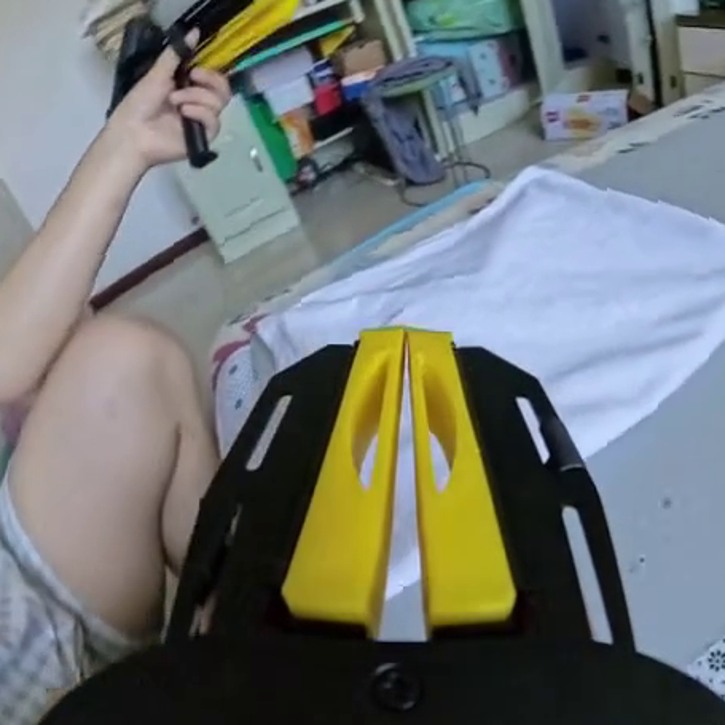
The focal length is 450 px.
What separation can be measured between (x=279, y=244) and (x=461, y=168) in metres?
1.32

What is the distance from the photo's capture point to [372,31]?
269.9 centimetres

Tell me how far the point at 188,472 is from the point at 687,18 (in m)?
3.03

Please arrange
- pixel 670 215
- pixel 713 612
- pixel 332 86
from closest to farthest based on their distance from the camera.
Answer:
pixel 713 612, pixel 670 215, pixel 332 86

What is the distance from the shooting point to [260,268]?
288.4cm

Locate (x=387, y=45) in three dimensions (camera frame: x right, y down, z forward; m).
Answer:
(0.129, -2.154, 2.652)

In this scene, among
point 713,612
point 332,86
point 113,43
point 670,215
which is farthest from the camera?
point 332,86

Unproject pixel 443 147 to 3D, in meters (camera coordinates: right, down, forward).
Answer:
(0.542, -1.496, 2.909)

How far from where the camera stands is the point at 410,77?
2.07 meters

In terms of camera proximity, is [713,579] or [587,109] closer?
[713,579]

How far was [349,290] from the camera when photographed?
25.69 inches

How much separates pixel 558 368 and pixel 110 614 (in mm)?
694

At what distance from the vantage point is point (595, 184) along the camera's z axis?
67.1 centimetres

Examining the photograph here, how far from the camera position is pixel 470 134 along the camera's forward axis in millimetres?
3037

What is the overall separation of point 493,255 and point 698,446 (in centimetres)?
35.1

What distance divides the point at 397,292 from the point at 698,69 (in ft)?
8.39

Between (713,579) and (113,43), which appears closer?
(713,579)

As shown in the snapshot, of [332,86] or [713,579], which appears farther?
[332,86]

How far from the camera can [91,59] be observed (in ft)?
8.72

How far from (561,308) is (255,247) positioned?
2.98 metres

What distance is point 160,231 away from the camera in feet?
11.75

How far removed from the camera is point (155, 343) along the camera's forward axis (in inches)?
25.57

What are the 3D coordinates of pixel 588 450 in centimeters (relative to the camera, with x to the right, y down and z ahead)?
(19.0, 7.5, 34.9)
